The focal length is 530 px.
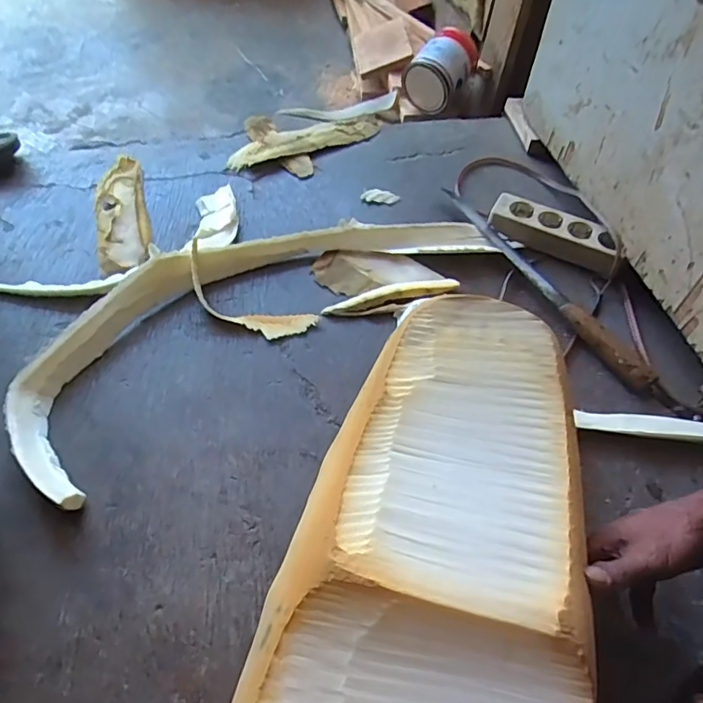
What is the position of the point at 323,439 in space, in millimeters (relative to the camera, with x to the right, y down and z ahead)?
(-32, 100, 601)

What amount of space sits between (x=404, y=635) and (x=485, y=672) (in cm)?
6.2

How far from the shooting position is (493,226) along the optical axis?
31.12 inches

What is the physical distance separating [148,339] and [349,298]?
26.4 cm

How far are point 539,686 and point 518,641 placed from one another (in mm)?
32

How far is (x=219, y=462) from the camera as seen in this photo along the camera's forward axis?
0.579 meters

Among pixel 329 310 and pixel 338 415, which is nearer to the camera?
pixel 338 415

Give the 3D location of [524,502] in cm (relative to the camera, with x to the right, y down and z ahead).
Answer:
(14.5, 12.7, 44.3)

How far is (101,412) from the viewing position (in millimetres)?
606

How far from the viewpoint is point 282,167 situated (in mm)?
859

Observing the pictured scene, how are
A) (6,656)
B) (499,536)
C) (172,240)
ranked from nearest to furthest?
(499,536) < (6,656) < (172,240)

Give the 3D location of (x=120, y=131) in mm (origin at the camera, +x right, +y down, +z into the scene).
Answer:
(-483, -460, 1104)

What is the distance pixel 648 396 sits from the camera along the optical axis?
65.6 centimetres

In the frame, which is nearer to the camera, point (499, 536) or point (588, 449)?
point (499, 536)

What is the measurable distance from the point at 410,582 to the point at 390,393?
164 millimetres

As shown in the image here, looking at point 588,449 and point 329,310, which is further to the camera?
point 329,310

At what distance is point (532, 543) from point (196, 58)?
1.292m

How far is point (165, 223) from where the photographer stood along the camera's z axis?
0.788 meters

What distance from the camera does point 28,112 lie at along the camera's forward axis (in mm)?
1125

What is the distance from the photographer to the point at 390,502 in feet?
1.415

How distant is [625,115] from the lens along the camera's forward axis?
0.694 m

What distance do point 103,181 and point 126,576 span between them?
0.579 m

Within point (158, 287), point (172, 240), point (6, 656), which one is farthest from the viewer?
point (172, 240)
